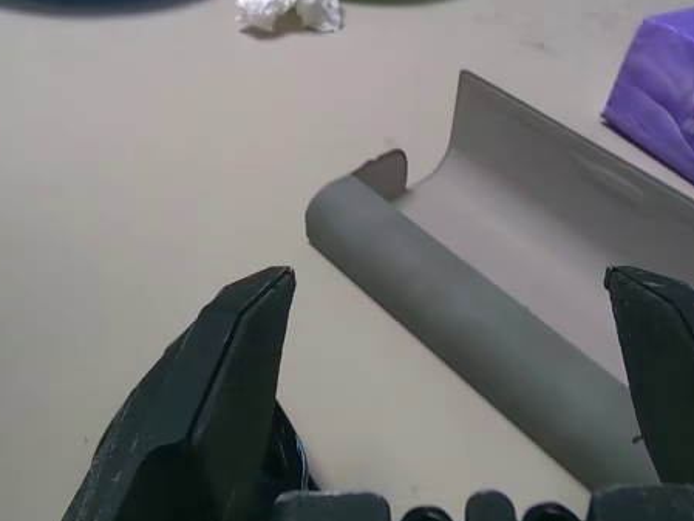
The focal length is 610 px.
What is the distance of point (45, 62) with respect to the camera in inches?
12.43

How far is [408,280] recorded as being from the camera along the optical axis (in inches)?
8.30

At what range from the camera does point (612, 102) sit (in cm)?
31.6

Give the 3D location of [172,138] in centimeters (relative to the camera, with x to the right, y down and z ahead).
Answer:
(-7.9, -5.6, 28.1)

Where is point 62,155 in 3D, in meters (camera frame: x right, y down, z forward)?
(-0.121, -0.045, 0.264)

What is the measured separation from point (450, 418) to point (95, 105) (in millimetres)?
220

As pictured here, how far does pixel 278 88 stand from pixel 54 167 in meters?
0.118

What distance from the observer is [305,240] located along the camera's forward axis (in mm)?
242

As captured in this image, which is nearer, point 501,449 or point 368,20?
point 501,449

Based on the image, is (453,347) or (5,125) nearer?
(453,347)

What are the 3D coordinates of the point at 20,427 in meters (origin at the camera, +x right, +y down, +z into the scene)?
(-0.091, 0.047, 0.178)

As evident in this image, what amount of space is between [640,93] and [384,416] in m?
0.223

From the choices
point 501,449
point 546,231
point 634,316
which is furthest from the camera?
point 546,231

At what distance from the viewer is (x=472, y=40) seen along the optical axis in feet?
1.268

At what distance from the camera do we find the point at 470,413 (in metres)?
0.193

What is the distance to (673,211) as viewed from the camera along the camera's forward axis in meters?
0.207

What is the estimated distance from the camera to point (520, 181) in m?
0.255

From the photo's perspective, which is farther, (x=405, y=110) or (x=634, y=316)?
(x=405, y=110)

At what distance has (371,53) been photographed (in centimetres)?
36.0

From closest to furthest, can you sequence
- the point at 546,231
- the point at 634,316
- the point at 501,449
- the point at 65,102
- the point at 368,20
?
the point at 634,316 < the point at 501,449 < the point at 546,231 < the point at 65,102 < the point at 368,20

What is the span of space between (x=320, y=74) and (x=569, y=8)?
23.0cm

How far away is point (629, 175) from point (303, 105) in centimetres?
16.6

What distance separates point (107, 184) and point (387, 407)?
0.487 ft
